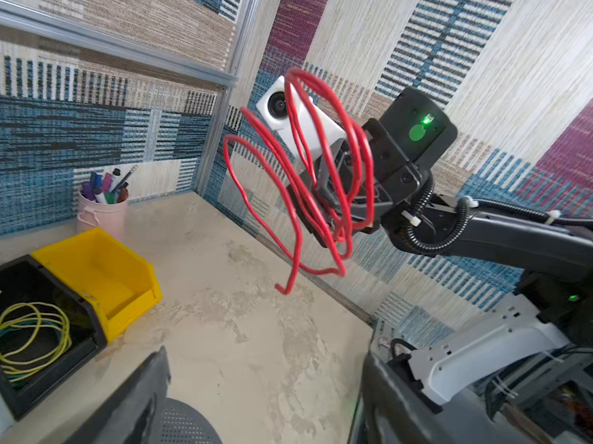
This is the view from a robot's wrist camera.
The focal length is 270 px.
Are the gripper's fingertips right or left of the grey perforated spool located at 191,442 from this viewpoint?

right

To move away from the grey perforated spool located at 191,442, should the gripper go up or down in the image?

up

